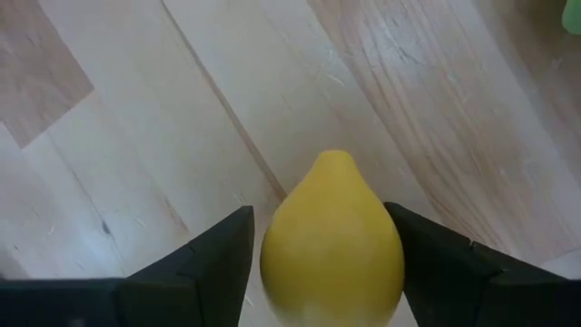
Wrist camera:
ok so the toy lemon @ (x=331, y=238) and the point at (x=367, y=101), which one is further away from the camera in this shot

point at (x=367, y=101)

Guess how far the point at (x=499, y=83) is from the lens. Report lengths in m. Just the number.

0.095

Let me know the depth of the point at (x=507, y=59). Report lengths in m. Just the number.

0.094

Q: distance between the toy lemon @ (x=331, y=238) and the point at (x=159, y=24)? Report lengths in m. Just the number.

0.097

